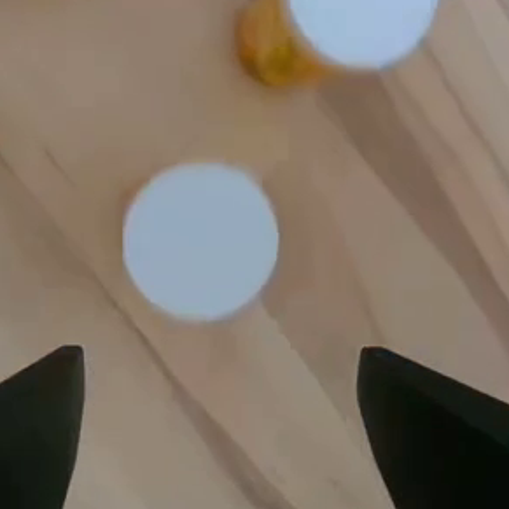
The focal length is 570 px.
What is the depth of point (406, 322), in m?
0.246
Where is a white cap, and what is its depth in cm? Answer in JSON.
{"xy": [200, 221], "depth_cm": 15.6}
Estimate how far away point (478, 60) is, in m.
0.231
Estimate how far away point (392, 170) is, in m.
0.233
